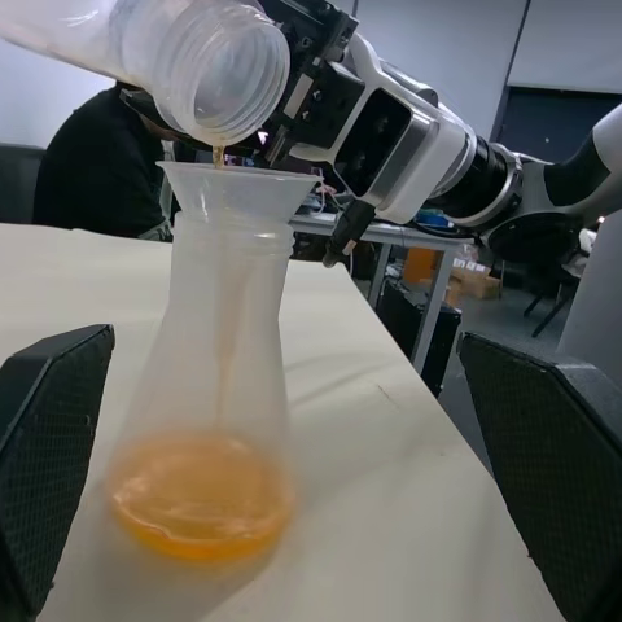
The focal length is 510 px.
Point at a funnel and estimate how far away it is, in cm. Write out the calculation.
Location: (230, 193)
Opposite edges: (173, 190), (302, 200)
Span in the image = √((302 - 173)² + (200 - 190)²) = 129 px
Real span ≈ 4.2 cm
Depth = focal length · real span / span in the image = 510 · 4.2 / 129 = 16.6 cm
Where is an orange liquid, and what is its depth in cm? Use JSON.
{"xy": [230, 517], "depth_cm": 21.5}
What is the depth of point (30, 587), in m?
0.066
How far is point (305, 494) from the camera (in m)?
0.267
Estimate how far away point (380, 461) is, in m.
0.307
